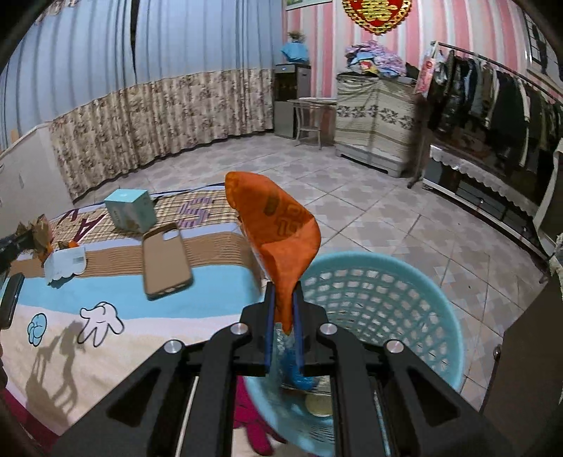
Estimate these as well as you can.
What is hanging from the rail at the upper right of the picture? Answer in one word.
Clothes

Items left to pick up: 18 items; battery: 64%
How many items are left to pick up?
18 items

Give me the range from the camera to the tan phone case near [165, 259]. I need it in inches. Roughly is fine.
Around 11 in.

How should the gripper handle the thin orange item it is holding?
Keep a light but steady pinch on it so that it doesn't slip or tear.

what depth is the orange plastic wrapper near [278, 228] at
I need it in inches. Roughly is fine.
Around 5 in.

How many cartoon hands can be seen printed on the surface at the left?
Two cartoon hands can be seen.

